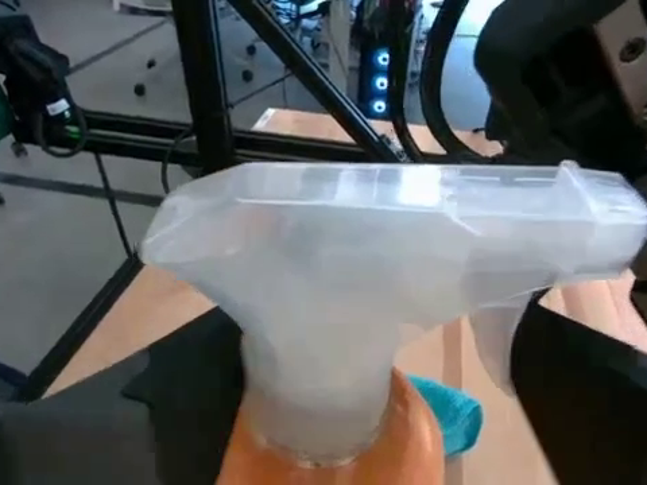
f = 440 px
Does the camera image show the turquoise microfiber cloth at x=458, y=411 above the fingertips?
No

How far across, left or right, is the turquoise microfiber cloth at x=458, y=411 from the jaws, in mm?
Right 56 mm

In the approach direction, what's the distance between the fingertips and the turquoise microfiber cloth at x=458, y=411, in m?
0.120 m

